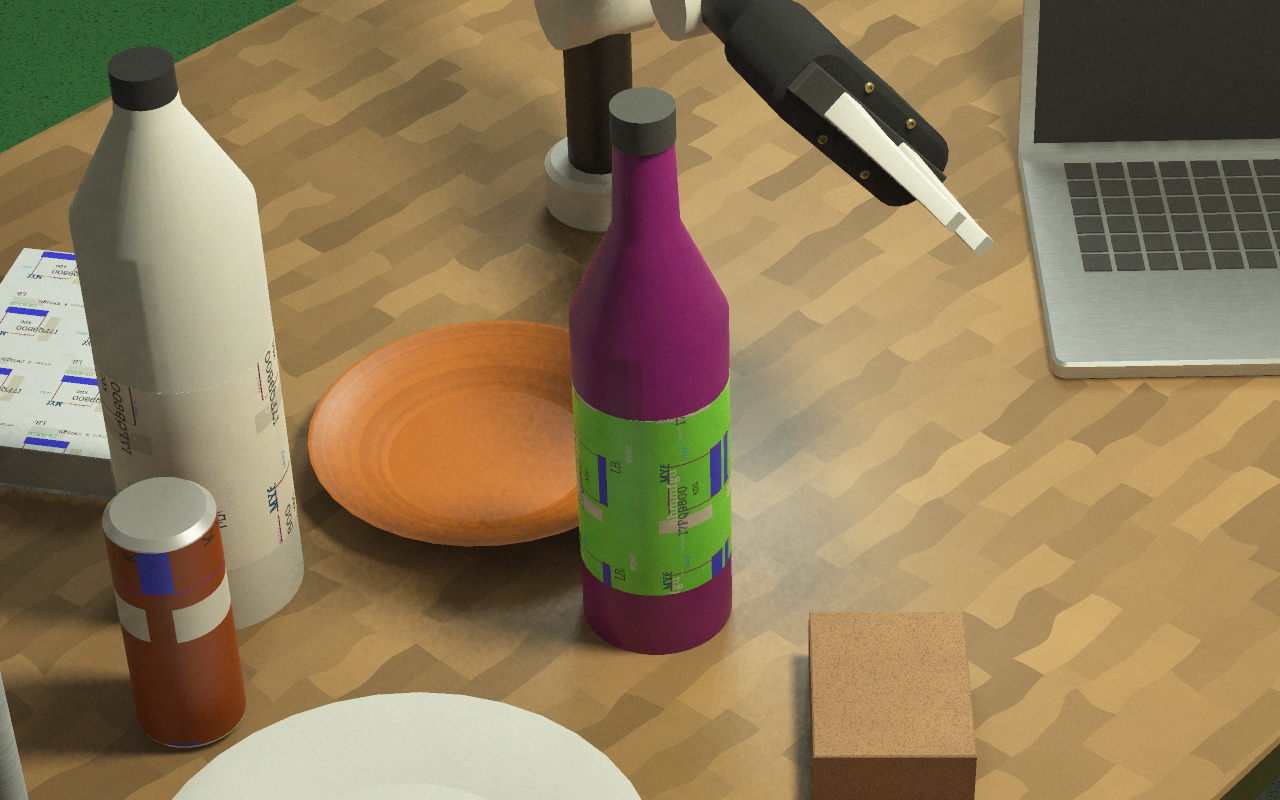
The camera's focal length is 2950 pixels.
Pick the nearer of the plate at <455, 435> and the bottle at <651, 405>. bottle
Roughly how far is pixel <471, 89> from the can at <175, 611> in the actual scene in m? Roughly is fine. 0.6
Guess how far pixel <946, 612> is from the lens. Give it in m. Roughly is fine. 1.5
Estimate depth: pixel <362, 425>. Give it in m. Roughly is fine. 1.6
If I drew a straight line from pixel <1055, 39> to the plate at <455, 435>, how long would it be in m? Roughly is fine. 0.4
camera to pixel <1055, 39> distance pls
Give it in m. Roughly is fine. 1.8
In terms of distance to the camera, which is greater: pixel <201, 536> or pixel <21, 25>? pixel <21, 25>
